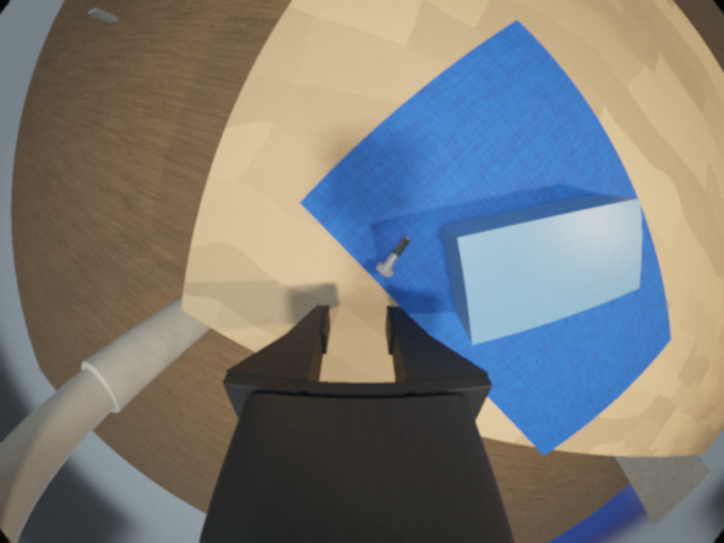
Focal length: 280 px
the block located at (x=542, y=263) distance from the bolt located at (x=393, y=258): 0.085 m
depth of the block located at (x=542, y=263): 0.120 m
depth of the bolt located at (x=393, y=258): 0.161 m
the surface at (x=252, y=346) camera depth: 0.201 m
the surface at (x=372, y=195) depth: 0.160 m
